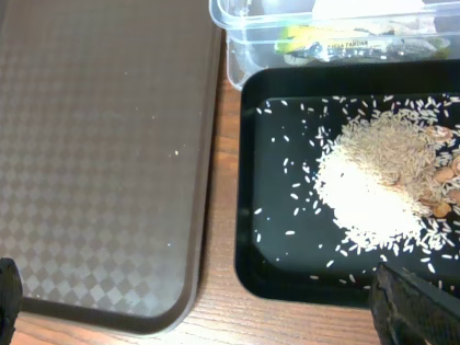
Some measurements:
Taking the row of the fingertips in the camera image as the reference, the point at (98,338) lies below it.
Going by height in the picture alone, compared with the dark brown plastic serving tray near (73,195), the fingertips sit lower.
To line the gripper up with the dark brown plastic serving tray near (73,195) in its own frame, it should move 12.0 cm left and 10.8 cm down.
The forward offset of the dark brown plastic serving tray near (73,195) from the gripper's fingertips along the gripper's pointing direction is 24.1 cm.
